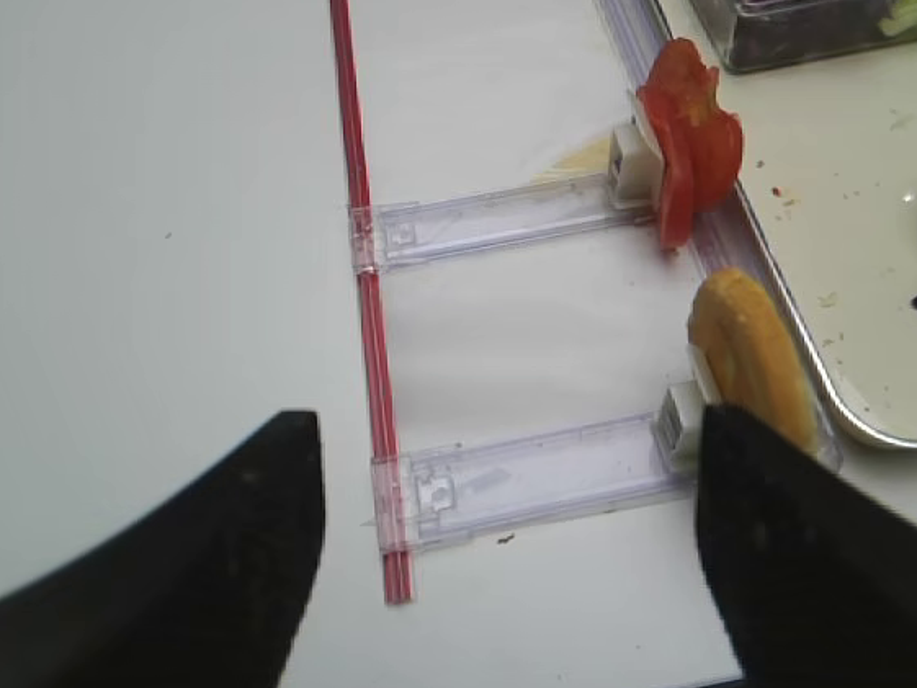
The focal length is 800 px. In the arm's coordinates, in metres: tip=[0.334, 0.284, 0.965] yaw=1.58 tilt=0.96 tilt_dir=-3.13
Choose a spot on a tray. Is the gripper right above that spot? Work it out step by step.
Tray: pixel (854, 136)
Where the gripper would land: (515, 670)
Error right in the image ~ 0.183 m
Error up in the image ~ 0.249 m
Image right, in the arm's axes = (cos(yaw), sin(yaw)) = (cos(1.58), sin(1.58)) = (-0.009, 1.000)
Image up, in the arm's axes = (-sin(yaw), cos(yaw)) = (-1.000, -0.009)
Move = error right * image right + error up * image up = 0.183 * (-0.009, 1.000) + 0.249 * (-1.000, -0.009) = (-0.251, 0.181) m
Goal = tip + move = (0.334, 0.284) + (-0.251, 0.181) = (0.083, 0.465) m
Distance to move = sqrt((-0.251)**2 + 0.181**2) = 0.309 m
Lined up (within 0.02 m)? 0.309 >= 0.02, so no
